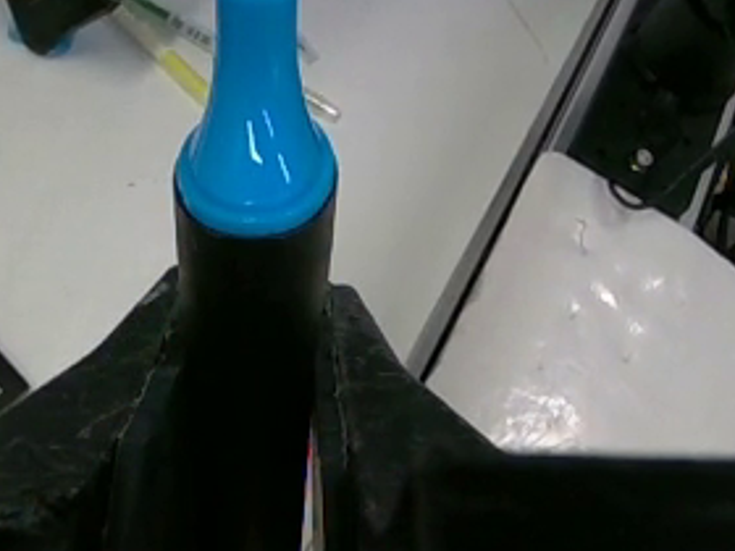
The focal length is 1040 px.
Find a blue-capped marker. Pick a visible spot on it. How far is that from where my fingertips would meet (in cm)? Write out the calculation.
Where the fingertips would meet: at (259, 300), depth ≈ 14.9 cm
Blue-capped marker: at (258, 169), depth ≈ 10.1 cm
Forward = object depth − fingertip depth = 10.1 − 14.9 = -4.8 cm
Right of the fingertips ≈ 0.2 cm
Down from the fingertips ≈ -1.8 cm
Distance = √(forward² + right² + down²) = √((-4.8)² + 0.2² + (-1.8)²) = 5.1 cm
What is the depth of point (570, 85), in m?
0.608
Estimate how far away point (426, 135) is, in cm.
54.1
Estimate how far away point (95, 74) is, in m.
0.512
